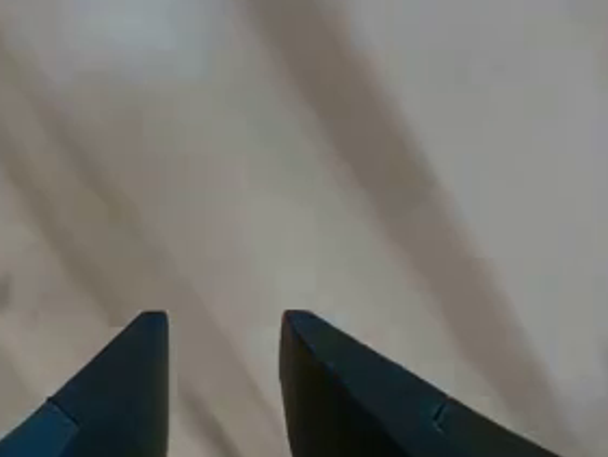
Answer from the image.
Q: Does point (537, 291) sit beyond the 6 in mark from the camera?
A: Yep
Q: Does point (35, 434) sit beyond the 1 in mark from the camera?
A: Yep
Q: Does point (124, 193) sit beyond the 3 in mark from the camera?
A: Yep
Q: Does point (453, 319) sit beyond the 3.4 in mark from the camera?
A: Yep
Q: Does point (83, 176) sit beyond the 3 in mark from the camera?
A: Yep
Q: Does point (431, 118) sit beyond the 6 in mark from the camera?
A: Yep
